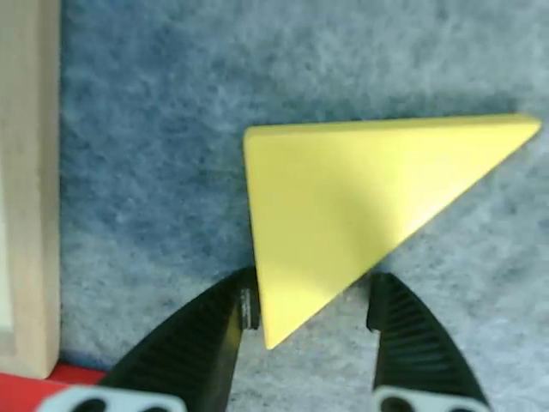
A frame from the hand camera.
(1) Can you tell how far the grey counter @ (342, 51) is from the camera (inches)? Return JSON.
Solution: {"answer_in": 3.4}
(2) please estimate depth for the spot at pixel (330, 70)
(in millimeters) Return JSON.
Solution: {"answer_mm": 89}
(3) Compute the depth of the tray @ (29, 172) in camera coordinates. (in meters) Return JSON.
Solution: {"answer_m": 0.092}
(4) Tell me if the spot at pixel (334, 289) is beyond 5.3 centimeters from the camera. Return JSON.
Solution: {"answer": true}
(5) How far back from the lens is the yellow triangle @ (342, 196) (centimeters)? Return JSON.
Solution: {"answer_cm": 9.8}
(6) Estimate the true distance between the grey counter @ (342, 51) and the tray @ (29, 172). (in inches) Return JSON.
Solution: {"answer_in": 3.1}
